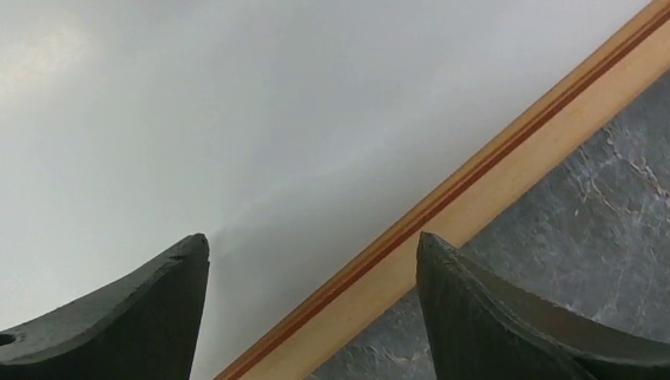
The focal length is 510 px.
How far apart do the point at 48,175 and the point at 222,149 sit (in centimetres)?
5.4

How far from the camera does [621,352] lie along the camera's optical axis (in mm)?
67

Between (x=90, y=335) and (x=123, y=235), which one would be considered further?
(x=123, y=235)

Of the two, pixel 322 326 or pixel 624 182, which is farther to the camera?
pixel 624 182

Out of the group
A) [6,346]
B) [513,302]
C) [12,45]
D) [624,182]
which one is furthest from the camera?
[624,182]

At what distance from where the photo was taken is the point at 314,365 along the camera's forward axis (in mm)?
163

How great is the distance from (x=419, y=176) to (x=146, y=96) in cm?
9.5

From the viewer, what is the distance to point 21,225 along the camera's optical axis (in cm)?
15.3

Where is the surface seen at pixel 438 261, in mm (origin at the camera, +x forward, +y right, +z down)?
(124, 25, 17)

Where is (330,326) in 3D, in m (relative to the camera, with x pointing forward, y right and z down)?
(0.163, -0.001, 0.044)

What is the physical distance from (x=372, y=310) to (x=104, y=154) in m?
0.099

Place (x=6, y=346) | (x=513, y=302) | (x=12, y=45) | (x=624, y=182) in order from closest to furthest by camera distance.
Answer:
(x=6, y=346)
(x=513, y=302)
(x=12, y=45)
(x=624, y=182)

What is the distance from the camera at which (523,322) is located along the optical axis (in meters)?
0.084

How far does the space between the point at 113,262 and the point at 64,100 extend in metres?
0.053

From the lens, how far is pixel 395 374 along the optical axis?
191 mm

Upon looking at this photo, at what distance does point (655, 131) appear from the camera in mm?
205

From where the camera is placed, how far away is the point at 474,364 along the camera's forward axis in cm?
9.8

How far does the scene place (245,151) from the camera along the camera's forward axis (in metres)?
0.167

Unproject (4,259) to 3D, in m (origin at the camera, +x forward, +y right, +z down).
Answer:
(0.153, -0.103, 0.021)

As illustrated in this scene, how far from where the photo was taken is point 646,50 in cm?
17.8

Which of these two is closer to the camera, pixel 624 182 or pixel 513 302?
pixel 513 302

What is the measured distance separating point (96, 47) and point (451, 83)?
0.390 ft

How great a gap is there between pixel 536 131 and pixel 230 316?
12.0cm
